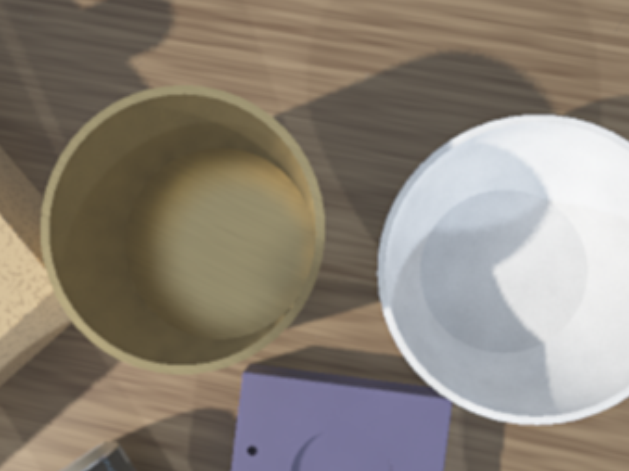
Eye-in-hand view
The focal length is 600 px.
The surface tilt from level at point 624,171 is 71 degrees.
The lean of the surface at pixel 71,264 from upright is 1 degree.
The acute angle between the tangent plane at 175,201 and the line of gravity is 90 degrees.
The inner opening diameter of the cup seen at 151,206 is 9.2 cm.
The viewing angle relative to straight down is 4 degrees.
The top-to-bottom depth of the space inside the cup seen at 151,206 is 7.9 cm.
